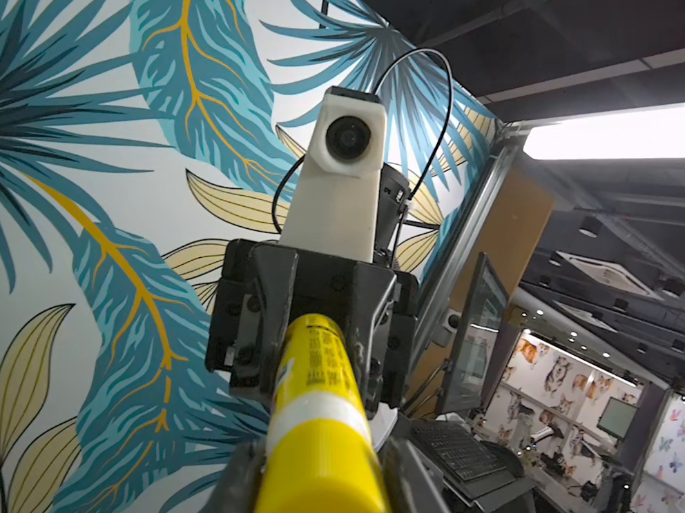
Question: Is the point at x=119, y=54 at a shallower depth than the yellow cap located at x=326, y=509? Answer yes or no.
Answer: No

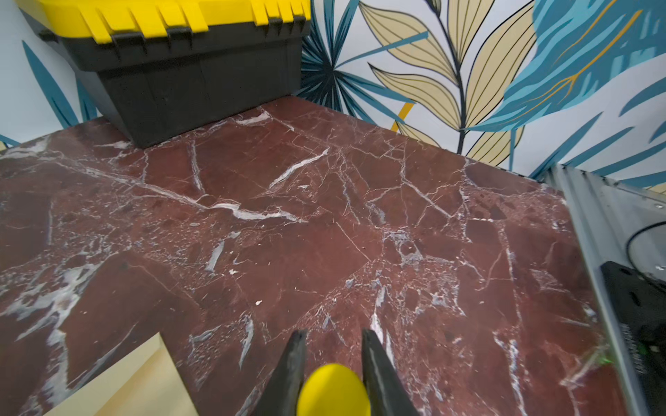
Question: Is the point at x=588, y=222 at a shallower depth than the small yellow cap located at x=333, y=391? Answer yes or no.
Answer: No

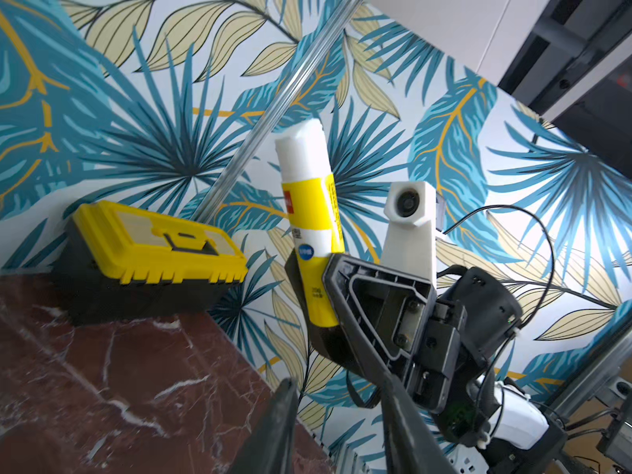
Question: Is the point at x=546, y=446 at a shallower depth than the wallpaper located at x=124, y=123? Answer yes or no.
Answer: Yes

